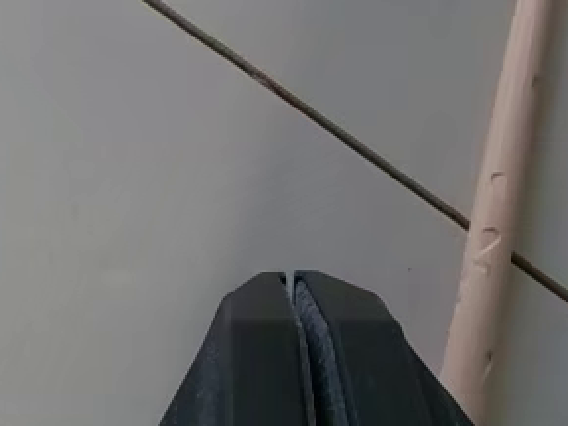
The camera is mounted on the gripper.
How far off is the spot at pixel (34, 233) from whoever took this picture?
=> 9.5 cm.
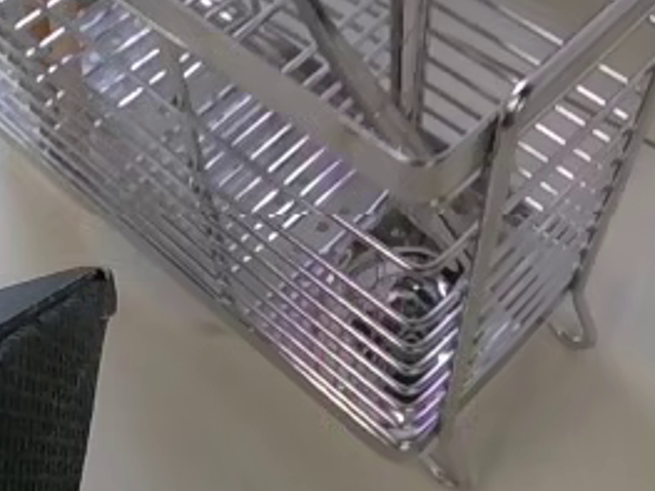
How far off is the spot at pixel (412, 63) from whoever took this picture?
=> 22.3 cm.
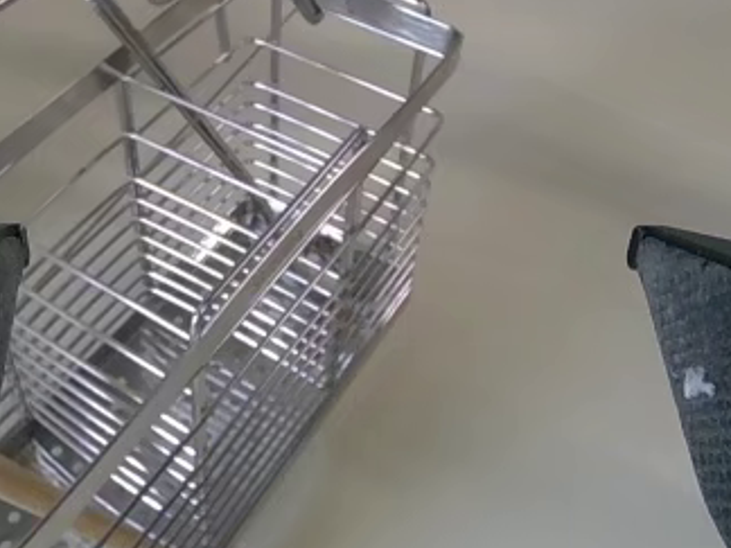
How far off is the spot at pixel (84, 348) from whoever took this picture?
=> 32.9 cm.
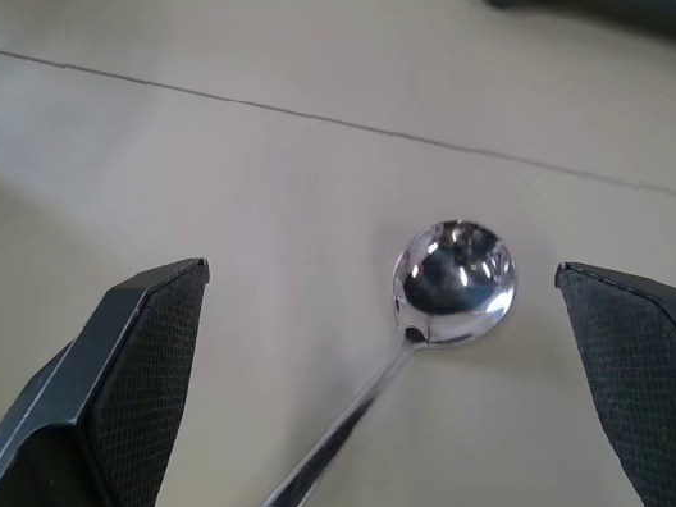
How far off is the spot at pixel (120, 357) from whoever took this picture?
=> 6.3 cm.
